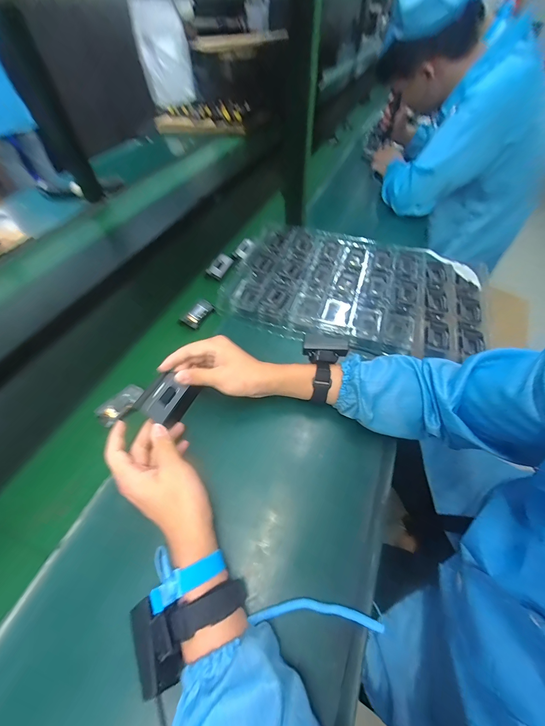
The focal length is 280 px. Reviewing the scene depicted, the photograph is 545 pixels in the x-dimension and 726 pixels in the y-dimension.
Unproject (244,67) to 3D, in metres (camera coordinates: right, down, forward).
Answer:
(-0.113, -1.200, 1.137)

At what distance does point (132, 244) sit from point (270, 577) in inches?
40.15

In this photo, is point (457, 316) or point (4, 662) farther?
point (457, 316)

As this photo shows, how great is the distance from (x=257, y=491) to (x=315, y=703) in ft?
0.64

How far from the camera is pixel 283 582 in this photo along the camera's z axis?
0.32 meters

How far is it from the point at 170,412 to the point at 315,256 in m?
0.45

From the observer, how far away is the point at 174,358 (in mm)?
400

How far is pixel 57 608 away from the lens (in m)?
0.31

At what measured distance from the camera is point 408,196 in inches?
29.90

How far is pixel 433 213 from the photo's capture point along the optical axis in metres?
0.87

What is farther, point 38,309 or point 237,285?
point 38,309

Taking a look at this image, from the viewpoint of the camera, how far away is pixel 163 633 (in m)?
0.25

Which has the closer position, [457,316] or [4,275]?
[457,316]

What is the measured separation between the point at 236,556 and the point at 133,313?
947 mm

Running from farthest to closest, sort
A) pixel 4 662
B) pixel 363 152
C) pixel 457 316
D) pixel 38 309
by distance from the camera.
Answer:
1. pixel 363 152
2. pixel 38 309
3. pixel 457 316
4. pixel 4 662

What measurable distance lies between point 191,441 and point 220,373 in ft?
0.35

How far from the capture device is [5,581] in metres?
0.32

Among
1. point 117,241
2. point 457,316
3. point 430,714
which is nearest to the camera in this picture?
point 430,714

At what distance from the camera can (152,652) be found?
25.2 cm

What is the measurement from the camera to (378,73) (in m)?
0.76

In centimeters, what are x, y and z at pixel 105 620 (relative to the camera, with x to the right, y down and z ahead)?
(-18.7, 29.0, 31.5)

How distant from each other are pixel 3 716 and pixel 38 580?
0.10 meters

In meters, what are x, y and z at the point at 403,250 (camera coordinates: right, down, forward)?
(0.302, -0.259, 0.646)
